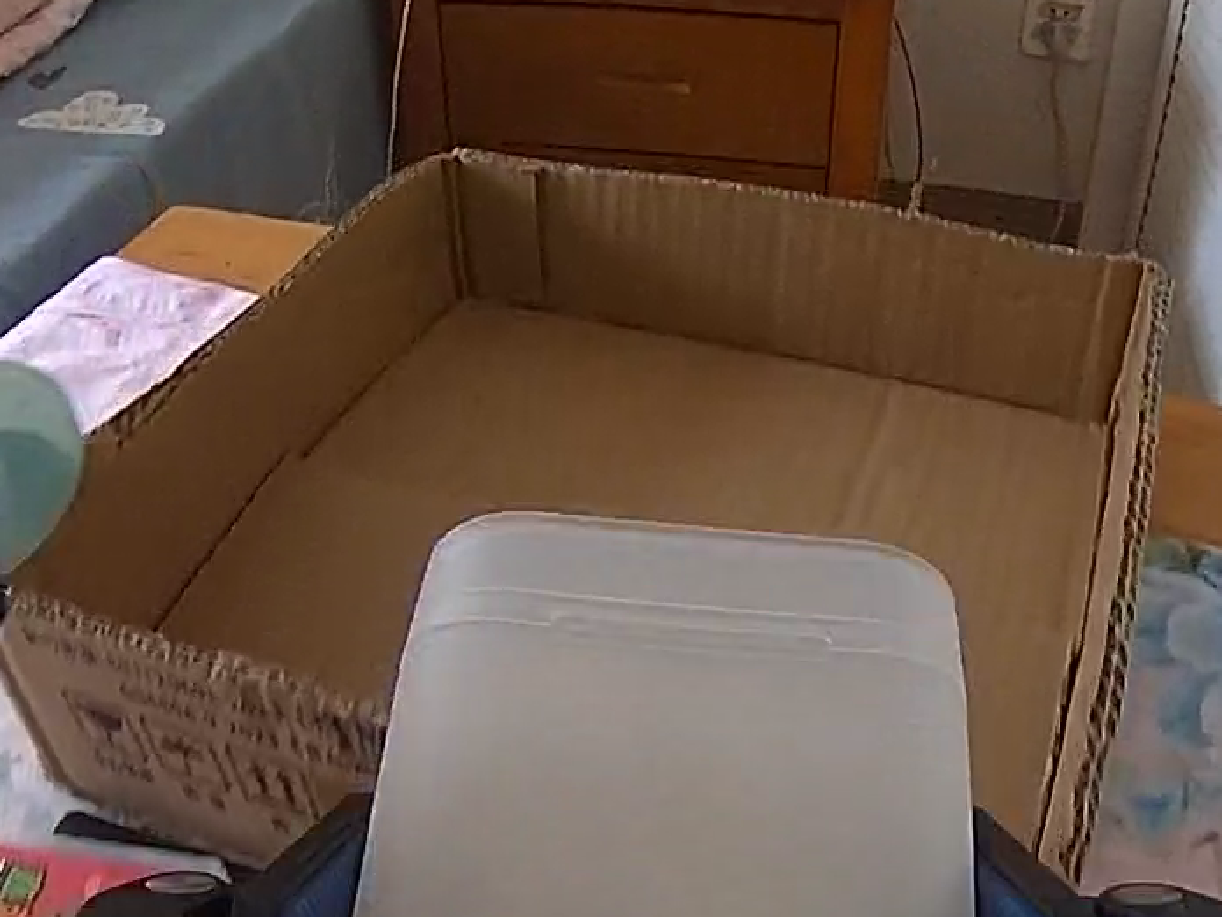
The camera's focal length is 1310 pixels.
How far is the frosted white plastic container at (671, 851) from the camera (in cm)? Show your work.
True size ~ 5.6 cm
Edge pixels: (360, 864), (975, 864)
Size in pixels = 975 - 360 = 615 px
Distance = focal length * true size / size in pixels = 1310 * 5.6 / 615 = 11.9 cm
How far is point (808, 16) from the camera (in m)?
1.102
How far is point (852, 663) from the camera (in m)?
0.124
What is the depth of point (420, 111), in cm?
122.4
